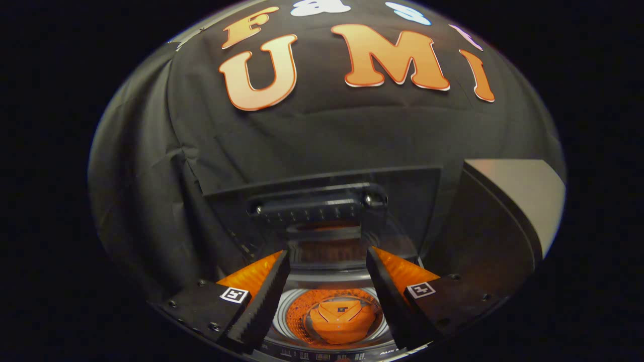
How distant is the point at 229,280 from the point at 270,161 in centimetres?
57.5

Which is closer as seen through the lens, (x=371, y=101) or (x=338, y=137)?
(x=371, y=101)

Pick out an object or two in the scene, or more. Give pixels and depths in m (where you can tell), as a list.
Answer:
- bar-shaped handle (317, 203): 0.217 m
- pale panel (518, 191)
- washing machine (332, 322)
- small square black-and-white marker (235, 295): 0.060 m

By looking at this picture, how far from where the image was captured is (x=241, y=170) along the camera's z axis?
64.7 cm

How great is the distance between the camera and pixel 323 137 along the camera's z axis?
521 mm

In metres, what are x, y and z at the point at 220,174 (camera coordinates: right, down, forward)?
(-0.490, -0.071, 0.652)

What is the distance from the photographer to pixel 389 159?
0.535m

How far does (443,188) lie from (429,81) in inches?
19.03

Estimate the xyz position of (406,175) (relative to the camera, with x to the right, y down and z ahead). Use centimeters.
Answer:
(10.8, -1.8, 20.4)

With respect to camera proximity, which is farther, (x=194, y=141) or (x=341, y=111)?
(x=194, y=141)

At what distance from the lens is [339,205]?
214 millimetres

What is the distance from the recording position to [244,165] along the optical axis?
631mm

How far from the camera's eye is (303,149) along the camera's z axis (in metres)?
0.555

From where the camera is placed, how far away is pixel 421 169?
196mm

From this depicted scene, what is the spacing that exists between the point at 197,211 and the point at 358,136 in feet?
2.629

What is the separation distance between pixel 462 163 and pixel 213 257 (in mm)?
1334

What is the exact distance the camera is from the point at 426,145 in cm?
48.0

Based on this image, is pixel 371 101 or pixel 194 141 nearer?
pixel 371 101
